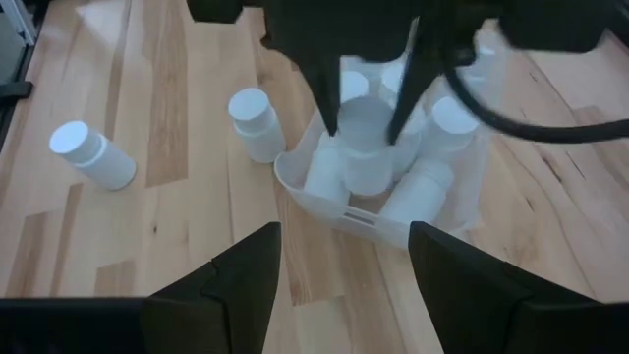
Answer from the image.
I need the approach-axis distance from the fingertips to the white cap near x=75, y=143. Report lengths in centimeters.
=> roughly 17.5 cm
